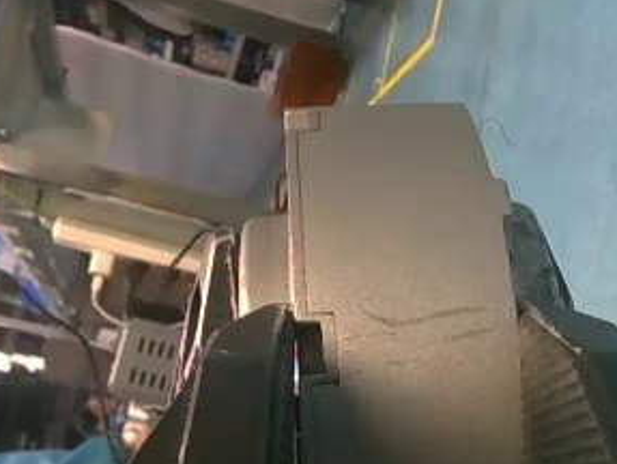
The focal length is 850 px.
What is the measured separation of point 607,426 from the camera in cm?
7.0

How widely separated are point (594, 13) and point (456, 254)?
0.33 metres

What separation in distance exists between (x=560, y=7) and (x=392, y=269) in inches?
14.90

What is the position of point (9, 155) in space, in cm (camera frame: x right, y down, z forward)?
(-31.9, -8.0, 90.1)

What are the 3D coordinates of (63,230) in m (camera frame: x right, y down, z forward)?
(-0.282, 0.001, 0.974)

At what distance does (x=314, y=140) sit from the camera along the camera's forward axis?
0.11m

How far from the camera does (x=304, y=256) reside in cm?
9.8

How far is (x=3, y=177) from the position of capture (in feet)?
3.10

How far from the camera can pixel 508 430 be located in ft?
0.30

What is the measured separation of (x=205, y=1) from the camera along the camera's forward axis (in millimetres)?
1044

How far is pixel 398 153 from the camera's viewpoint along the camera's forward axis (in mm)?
108

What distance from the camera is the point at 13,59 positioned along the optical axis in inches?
38.06

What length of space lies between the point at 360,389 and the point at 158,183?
2.970 feet

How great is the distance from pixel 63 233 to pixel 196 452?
94.8 centimetres

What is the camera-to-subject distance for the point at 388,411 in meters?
0.09

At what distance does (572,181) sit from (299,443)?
0.988 feet

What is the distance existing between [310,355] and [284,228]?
0.069ft

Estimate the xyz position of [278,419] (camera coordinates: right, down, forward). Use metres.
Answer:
(-0.003, 0.017, 0.074)
